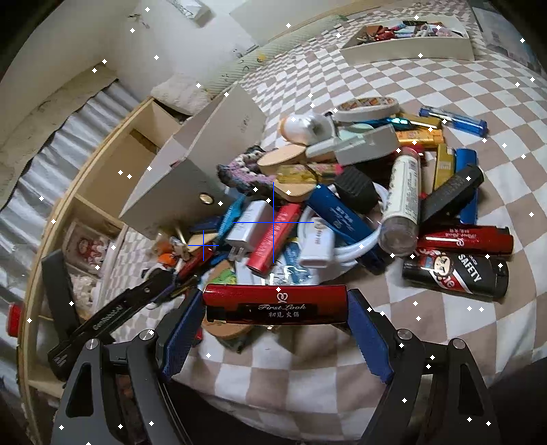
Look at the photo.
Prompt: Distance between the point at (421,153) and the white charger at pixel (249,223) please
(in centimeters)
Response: 18.1cm

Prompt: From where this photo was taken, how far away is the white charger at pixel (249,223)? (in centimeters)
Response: 19.5cm

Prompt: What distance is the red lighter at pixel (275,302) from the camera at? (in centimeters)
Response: 10.3cm

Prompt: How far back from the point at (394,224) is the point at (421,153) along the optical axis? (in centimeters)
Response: 4.9cm

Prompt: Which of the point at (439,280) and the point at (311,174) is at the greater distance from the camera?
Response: The point at (311,174)

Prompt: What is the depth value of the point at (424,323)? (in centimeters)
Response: 10.4cm

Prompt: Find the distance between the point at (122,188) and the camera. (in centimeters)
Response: 87.4cm

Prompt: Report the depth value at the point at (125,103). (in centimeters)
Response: 95.5cm

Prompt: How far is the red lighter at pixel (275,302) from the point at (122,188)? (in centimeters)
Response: 114.9cm

